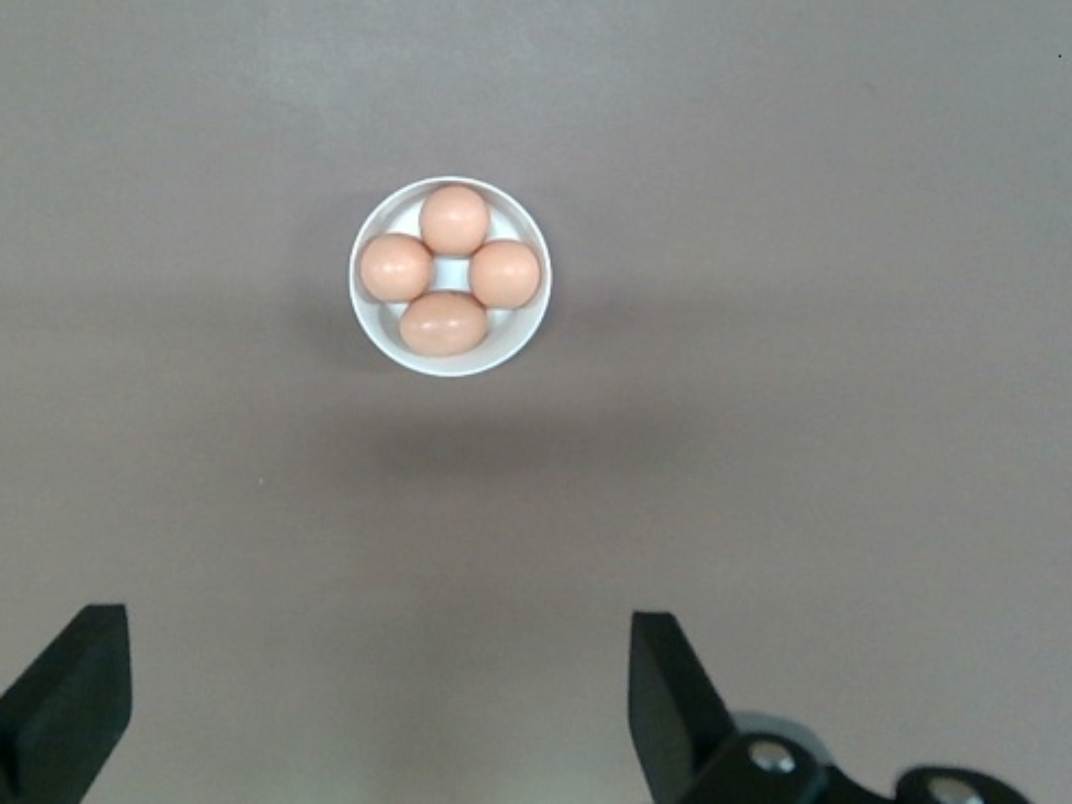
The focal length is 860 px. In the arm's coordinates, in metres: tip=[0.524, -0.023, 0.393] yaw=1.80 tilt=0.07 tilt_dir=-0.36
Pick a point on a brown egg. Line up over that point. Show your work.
Brown egg: at (445, 324)
Going straight down, the gripper lands at: (442, 314)
Offset right in the picture ≈ 0.002 m
Offset up in the picture ≈ -0.007 m
Picture right, in the arm's axes = (cos(yaw), sin(yaw)) = (cos(1.80), sin(1.80)) = (-0.227, 0.974)
Picture up, in the arm's axes = (-sin(yaw), cos(yaw)) = (-0.974, -0.227)
Move = offset right × picture right + offset up × picture up = 0.002 × (-0.227, 0.974) + (-0.007) × (-0.974, -0.227) = (0.006, 0.004) m
Target = tip + move = (0.524, -0.023) + (0.006, 0.004) = (0.530, -0.019) m
Length of the move = √(0.006² + 0.004²) = 0.007 m
Already lined up (within 0.02 m)? 0.007 < 0.02, so yes
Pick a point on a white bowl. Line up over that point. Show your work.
White bowl: at (397, 216)
Going straight down, the gripper lands at: (442, 314)
Offset right in the picture ≈ -0.029 m
Offset up in the picture ≈ 0.057 m
Picture right, in the arm's axes = (cos(yaw), sin(yaw)) = (cos(1.80), sin(1.80)) = (-0.227, 0.974)
Picture up, in the arm's axes = (-sin(yaw), cos(yaw)) = (-0.974, -0.227)
Move = offset right × picture right + offset up × picture up = -0.029 × (-0.227, 0.974) + 0.057 × (-0.974, -0.227) = (-0.049, -0.041) m
Target = tip + move = (0.524, -0.023) + (-0.049, -0.041) = (0.475, -0.064) m
Length of the move = √((-0.049)² + (-0.041)²) = 0.064 m
Already lined up (within 0.02 m)? 0.064 ≥ 0.02, so no
